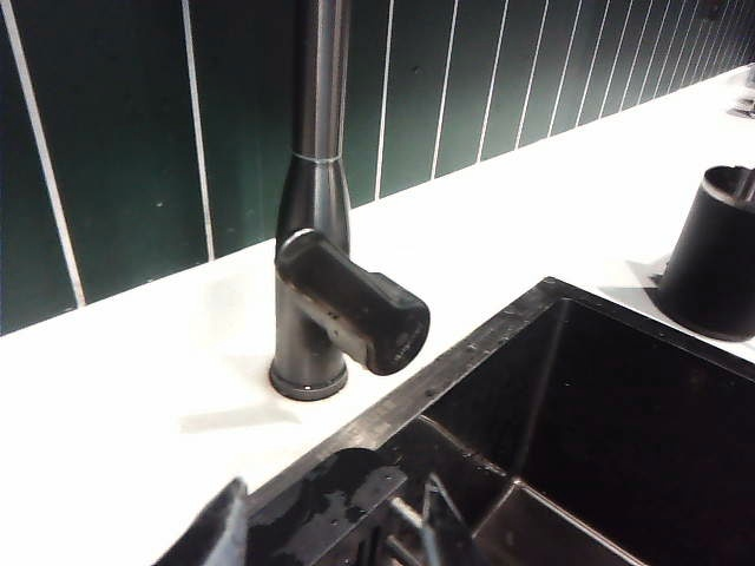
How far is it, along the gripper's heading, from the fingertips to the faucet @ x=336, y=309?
12.4 cm

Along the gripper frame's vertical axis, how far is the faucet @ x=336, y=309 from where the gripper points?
down by 3.7 cm

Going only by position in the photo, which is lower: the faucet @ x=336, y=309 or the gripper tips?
the gripper tips

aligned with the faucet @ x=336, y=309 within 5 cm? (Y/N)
Y

